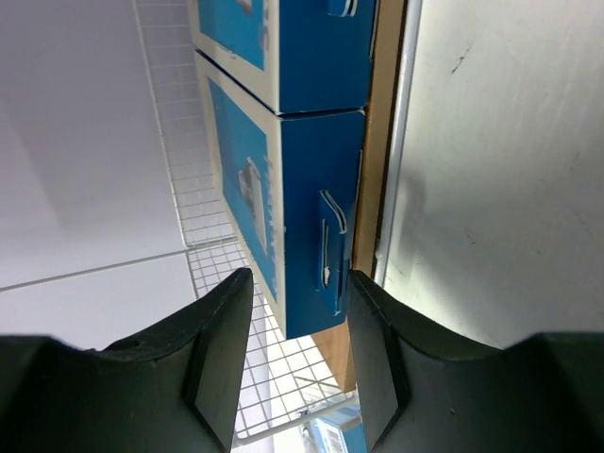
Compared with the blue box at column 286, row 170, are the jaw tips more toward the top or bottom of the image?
bottom

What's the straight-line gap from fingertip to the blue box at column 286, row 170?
1.6 inches

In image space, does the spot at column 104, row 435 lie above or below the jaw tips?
below

